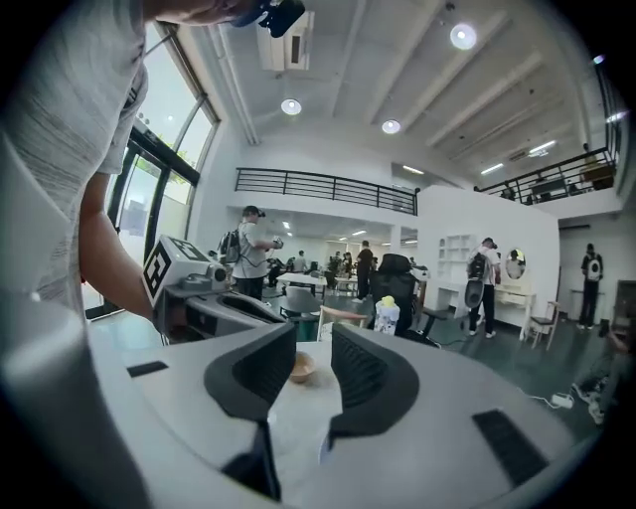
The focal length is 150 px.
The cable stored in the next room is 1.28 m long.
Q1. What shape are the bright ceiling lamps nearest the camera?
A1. Round, like discs

Q2. In this image, which is closer: pixel (280, 123) or pixel (392, 278)?
A2. Pixel (392, 278)

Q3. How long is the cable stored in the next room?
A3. 1.28 m

Q4. Checking: how far is pixel (424, 196) from my camera right now?
A4. 13.4 feet

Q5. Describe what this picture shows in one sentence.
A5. A fisheye view over a gripper with two black jaws shows a bright, white-walled room where several people stand among tables and chairs below an upper level.

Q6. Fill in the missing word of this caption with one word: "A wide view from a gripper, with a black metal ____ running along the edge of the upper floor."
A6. Railing

Q7. Pick the nearer of the bowl near (301, 370) and pixel (291, 207).
A7. The bowl near (301, 370)

Q8. Estimate the distance from the camera to pixel (419, 266).
A8. 12.6 feet

